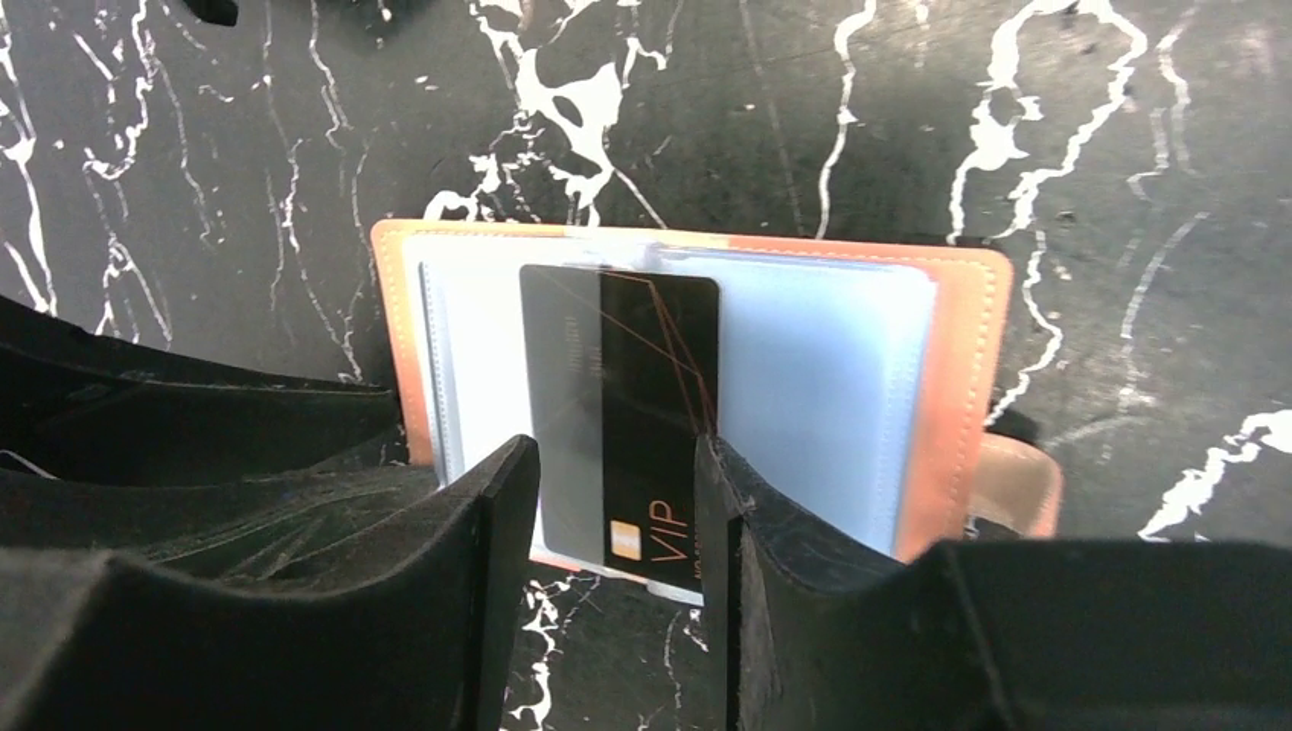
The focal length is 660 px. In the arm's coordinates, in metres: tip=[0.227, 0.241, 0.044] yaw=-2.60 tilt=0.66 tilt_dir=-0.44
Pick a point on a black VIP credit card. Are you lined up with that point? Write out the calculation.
Black VIP credit card: pixel (620, 341)
Where the gripper would land if it went straight down: (648, 415)
Offset right in the picture ~ -0.008 m
Offset up in the picture ~ 0.019 m
Picture right, in the arm's axes = (cos(yaw), sin(yaw)) = (cos(-2.60), sin(-2.60)) = (-0.857, -0.516)
Picture up, in the arm's axes = (-sin(yaw), cos(yaw)) = (0.516, -0.857)
Move = offset right * picture right + offset up * picture up = -0.008 * (-0.857, -0.516) + 0.019 * (0.516, -0.857) = (0.017, -0.012) m
Target = tip + move = (0.227, 0.241) + (0.017, -0.012) = (0.244, 0.229) m
Distance to move = sqrt(0.017**2 + (-0.012)**2) = 0.021 m
Lined up (within 0.02 m)? 0.021 >= 0.02, so no
